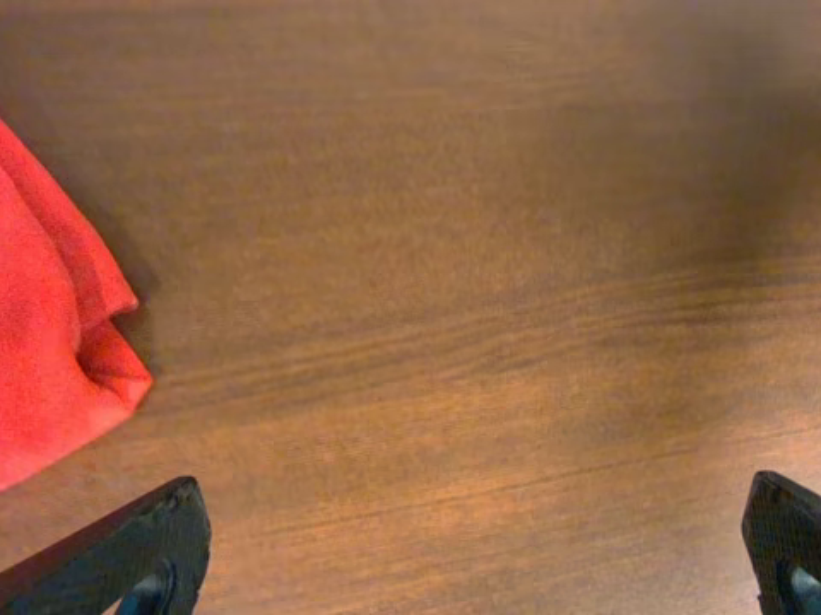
How far must you still advance to be level with the red garment at pixel (40, 374)?
A) 11.4 inches B) 8.0 inches C) 16.2 inches D) 5.6 inches
Answer: D) 5.6 inches
Q: lateral offset of the red garment at pixel (40, 374) from the end effector's fingertips.
A) 8.0 inches right B) 8.0 inches left
Answer: B) 8.0 inches left
